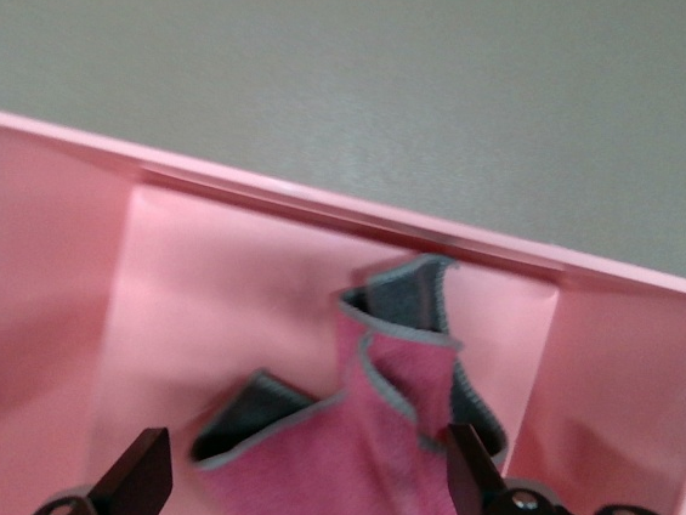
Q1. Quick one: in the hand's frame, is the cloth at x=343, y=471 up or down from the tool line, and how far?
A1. down 1.7 inches

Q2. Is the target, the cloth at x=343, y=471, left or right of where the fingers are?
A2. right

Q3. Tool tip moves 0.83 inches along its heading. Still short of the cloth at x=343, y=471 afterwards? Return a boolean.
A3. true

